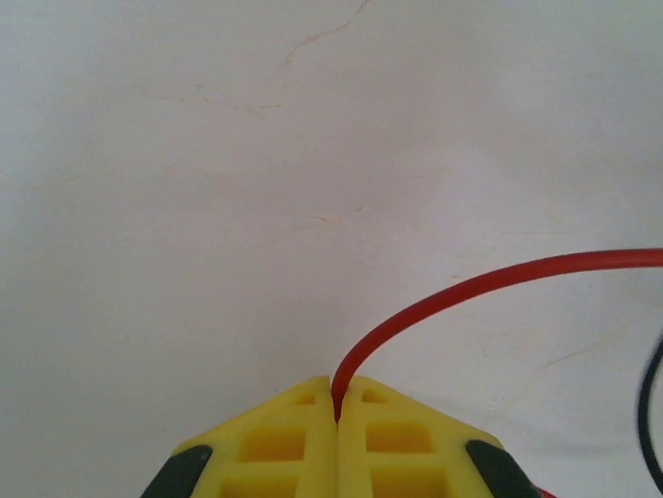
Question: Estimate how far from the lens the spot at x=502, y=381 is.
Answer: ~14.1 centimeters

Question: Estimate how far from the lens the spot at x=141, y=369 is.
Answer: ~13.3 centimeters

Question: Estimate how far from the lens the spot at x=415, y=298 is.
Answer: ~14.5 centimeters

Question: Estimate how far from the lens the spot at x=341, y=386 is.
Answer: ~8.5 centimeters

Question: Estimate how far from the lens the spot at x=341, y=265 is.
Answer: ~14.5 centimeters

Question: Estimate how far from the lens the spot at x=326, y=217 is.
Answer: ~14.8 centimeters

